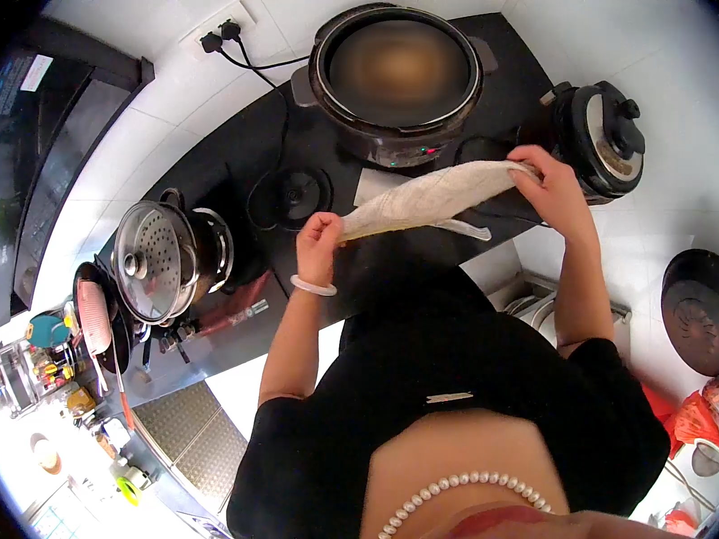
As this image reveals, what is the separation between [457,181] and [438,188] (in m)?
0.029

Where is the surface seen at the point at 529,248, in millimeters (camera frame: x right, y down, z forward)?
(833, -109, 1169)

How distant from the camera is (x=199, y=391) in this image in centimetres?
128.4

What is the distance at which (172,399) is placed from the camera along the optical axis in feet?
3.439

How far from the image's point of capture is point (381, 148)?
38.4 centimetres

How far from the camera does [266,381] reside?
36.2cm

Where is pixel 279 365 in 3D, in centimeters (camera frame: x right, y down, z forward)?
(-11.5, 13.5, 36.5)

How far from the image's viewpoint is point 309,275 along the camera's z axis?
386 mm

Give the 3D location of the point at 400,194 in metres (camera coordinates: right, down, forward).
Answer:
(0.056, -0.105, 0.372)

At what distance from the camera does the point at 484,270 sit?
1.100 metres

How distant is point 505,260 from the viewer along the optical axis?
113.5 centimetres

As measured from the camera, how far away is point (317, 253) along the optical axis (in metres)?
0.378

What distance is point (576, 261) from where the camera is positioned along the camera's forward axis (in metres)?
0.241
